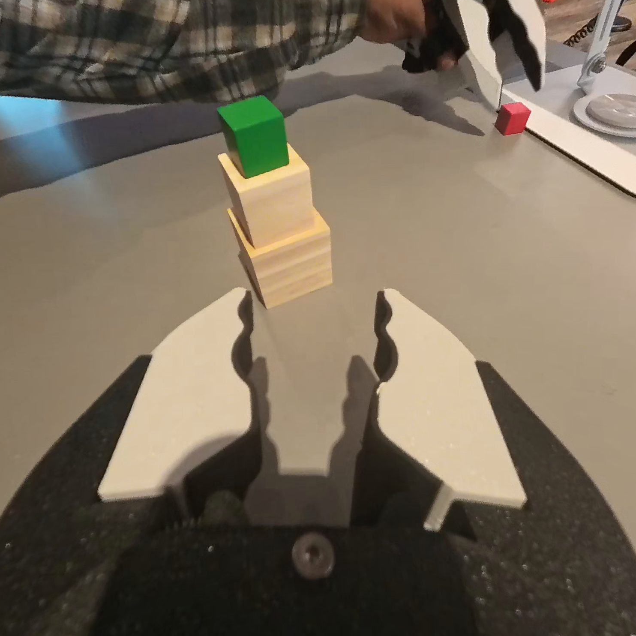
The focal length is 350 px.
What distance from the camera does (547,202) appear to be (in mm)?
282

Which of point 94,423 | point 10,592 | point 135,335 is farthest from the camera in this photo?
point 135,335

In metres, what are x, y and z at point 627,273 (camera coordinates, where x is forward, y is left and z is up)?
(0.235, -0.210, 0.031)

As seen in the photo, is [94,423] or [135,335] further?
[135,335]

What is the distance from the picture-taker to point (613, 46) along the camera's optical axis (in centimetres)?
216.8

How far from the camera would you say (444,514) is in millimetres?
63

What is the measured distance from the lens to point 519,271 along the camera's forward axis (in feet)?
0.796

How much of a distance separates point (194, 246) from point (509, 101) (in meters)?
0.364

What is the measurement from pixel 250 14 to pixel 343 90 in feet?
0.501

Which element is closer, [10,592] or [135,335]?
[10,592]

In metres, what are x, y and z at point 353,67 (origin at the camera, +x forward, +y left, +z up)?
(0.459, -0.047, 0.333)

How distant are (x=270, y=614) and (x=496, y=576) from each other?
0.031 meters

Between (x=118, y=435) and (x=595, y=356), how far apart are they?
0.792ft

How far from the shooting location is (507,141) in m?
0.337

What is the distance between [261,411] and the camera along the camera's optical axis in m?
0.197

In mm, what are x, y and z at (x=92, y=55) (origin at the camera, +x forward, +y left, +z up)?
(283, 186, 218)

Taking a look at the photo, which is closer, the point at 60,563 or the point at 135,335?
the point at 60,563

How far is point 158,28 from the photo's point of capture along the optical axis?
0.283 m

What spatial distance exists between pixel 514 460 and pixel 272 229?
0.533 ft

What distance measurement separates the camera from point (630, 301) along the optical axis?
222 millimetres

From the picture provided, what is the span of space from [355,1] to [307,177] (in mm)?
271

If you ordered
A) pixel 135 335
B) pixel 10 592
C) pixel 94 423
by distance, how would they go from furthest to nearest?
1. pixel 135 335
2. pixel 94 423
3. pixel 10 592

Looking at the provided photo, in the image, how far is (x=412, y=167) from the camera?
32.3 cm
